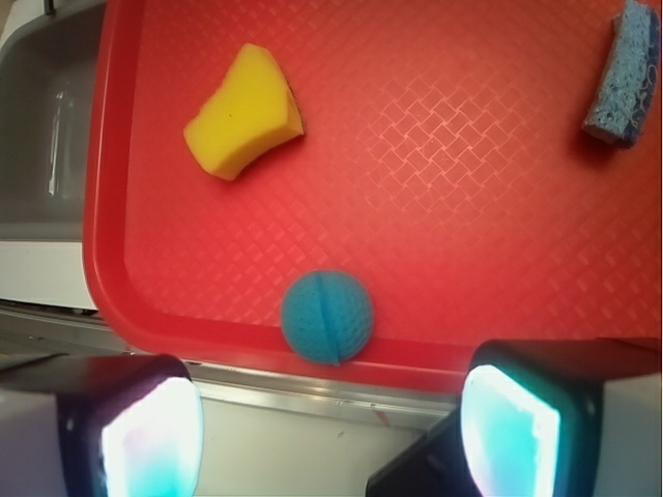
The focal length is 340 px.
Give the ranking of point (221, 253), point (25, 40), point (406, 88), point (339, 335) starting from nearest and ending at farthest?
point (339, 335) < point (406, 88) < point (221, 253) < point (25, 40)

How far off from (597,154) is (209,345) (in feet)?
0.676

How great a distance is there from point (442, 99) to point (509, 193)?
0.055 meters

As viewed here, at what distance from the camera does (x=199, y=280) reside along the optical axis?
0.193 metres

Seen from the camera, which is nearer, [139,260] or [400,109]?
[400,109]

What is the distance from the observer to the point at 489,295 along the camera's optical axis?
15.5cm

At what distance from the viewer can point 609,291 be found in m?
0.142

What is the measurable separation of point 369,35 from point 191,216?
137 mm

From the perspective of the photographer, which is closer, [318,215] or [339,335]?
[339,335]

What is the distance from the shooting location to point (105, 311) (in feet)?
0.615

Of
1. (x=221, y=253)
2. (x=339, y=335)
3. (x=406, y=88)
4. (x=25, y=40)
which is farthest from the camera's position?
(x=25, y=40)

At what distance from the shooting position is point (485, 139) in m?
0.158

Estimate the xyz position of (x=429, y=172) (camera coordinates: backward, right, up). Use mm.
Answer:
(-163, 55, 39)

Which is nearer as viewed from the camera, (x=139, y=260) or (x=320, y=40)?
(x=320, y=40)

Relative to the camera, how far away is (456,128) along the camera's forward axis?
0.528 feet

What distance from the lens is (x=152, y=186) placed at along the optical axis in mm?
202

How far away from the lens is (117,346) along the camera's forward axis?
19.9cm

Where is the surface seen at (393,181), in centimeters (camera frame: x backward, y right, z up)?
(-16.7, 3.8, 3.5)

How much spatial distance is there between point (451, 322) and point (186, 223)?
15.1 centimetres

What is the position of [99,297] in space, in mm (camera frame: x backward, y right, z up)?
(-189, -122, -25)

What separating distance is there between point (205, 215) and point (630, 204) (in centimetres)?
21.0

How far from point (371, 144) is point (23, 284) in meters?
0.266

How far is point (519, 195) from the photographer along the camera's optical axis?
6.03 inches
